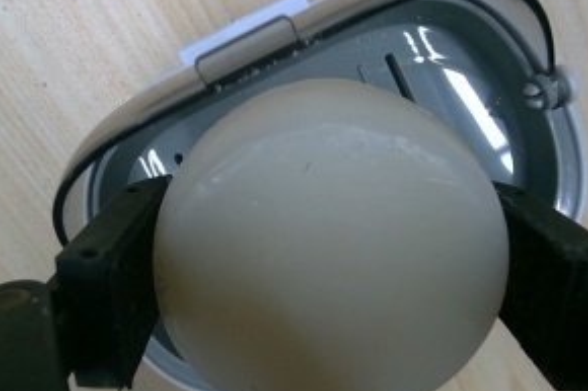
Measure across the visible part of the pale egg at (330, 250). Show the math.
Actual size ≈ 6.2 cm
Endpoints: (155, 250), (507, 250)
Size in the image = 507 − 155 = 352 px
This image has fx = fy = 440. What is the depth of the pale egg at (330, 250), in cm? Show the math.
Depth = focal length × actual size ÷ size in the image = 440 × 6.2 ÷ 352 = 7.8 cm
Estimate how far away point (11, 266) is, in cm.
16.7
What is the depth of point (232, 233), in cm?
7.3
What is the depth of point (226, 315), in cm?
7.7
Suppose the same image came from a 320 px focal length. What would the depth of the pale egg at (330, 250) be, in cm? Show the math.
Depth = focal length × actual size ÷ size in the image = 320 × 6.2 ÷ 352 = 5.6 cm
